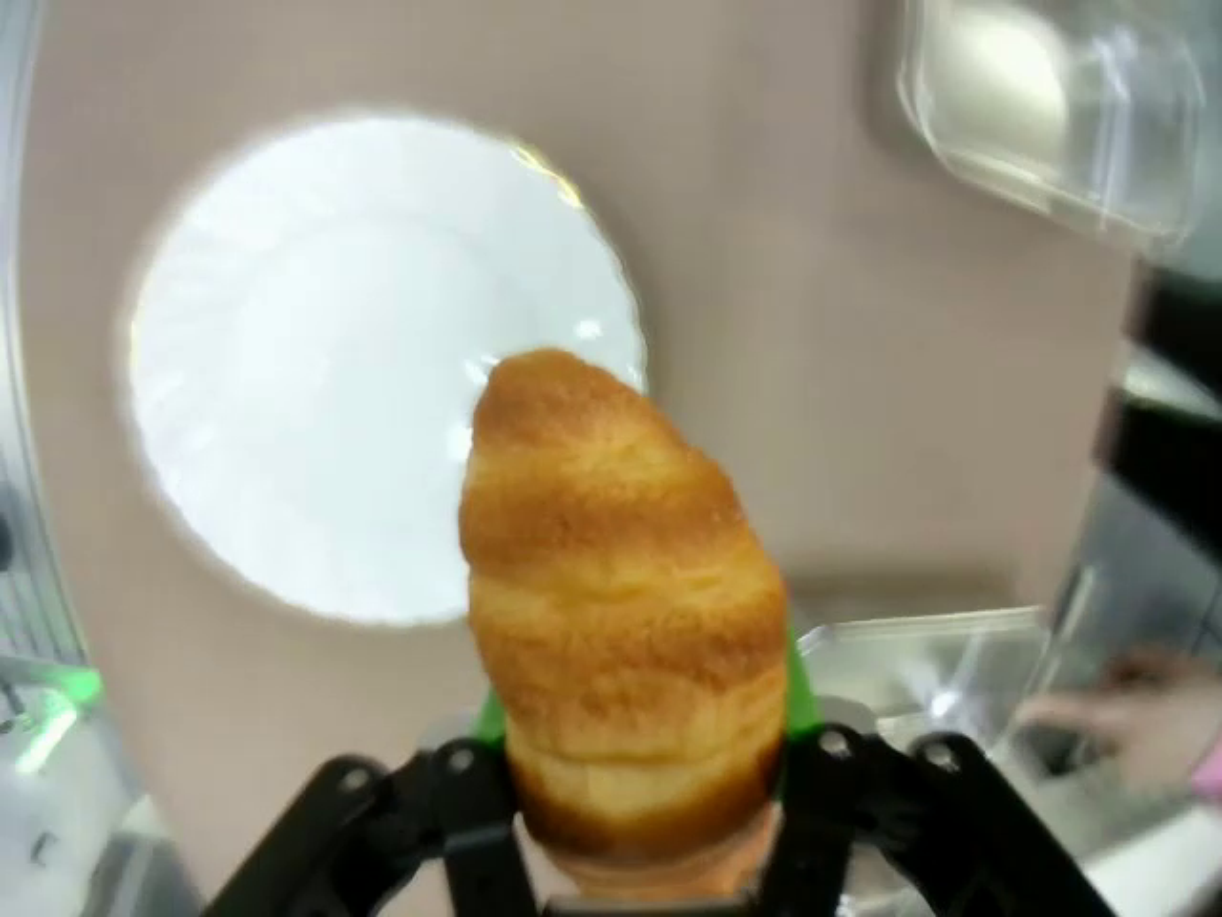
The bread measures 5 cm across.
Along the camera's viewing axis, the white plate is 26 cm out.
